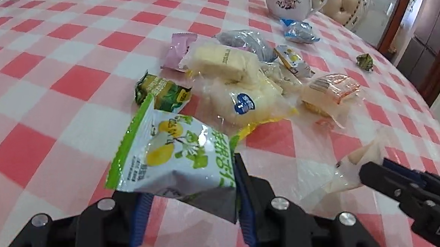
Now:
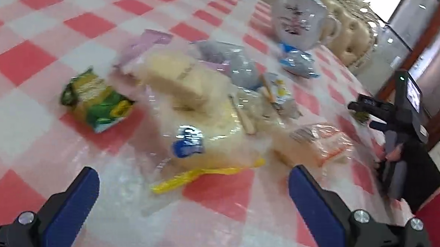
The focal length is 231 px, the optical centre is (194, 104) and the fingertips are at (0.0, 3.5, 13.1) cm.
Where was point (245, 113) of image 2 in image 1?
[272, 80]
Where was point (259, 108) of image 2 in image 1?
[280, 74]
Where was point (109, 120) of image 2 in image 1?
[178, 105]
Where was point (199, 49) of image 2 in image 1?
[221, 39]
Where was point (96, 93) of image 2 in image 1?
[161, 88]
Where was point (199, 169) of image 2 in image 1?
[255, 121]
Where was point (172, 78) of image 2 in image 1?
[218, 63]
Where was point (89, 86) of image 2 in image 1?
[154, 85]
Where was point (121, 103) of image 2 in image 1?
[181, 91]
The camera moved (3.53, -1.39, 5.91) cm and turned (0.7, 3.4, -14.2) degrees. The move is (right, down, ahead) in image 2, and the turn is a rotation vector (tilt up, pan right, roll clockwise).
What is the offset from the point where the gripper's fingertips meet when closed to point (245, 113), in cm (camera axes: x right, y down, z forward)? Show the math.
Match in image 1: (272, 80)
Lens distortion: too large to triangulate
Depth ≈ 23.3 cm
Right of the camera ≈ 5.3 cm
Down from the camera ≈ 0.9 cm
From the fingertips = (right, down, depth) - fingertips = (5.3, 0.9, 23.3) - (0.0, 3.5, 13.1) = (5.3, -2.6, 10.2) cm
Between the fingers? no
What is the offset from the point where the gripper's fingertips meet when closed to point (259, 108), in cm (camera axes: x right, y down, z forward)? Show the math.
Match in image 1: (280, 74)
Lens distortion: too large to triangulate
Depth ≈ 24.7 cm
Right of the camera ≈ 7.2 cm
Down from the camera ≈ 0.4 cm
From the fingertips = (right, down, depth) - fingertips = (7.2, 0.4, 24.7) - (0.0, 3.5, 13.1) = (7.2, -3.1, 11.6) cm
Between the fingers? no
